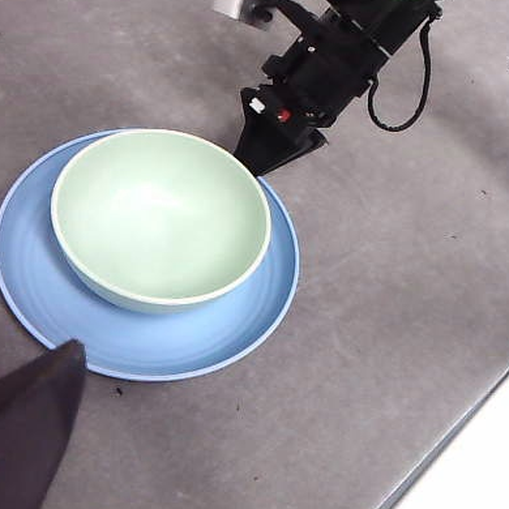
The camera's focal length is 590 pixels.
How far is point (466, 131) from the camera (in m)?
0.648
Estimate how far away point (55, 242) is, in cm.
39.9
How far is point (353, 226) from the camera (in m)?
0.507
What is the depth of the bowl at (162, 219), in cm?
40.1
